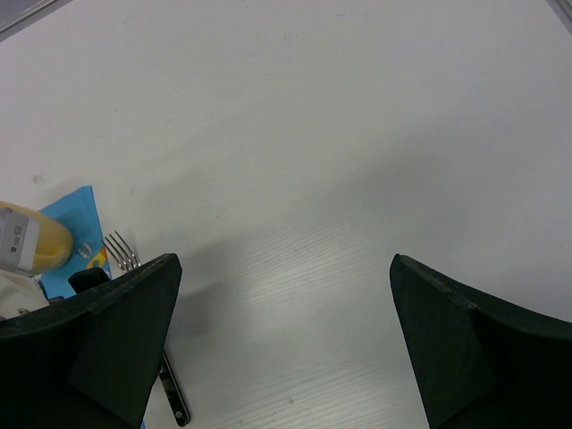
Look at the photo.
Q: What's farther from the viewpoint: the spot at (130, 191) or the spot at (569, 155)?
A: spot at (130, 191)
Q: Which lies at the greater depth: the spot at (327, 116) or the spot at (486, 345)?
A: spot at (327, 116)
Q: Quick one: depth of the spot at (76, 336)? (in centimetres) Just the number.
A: 7.8
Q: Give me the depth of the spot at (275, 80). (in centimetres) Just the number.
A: 39.6
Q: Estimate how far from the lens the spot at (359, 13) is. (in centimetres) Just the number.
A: 38.7
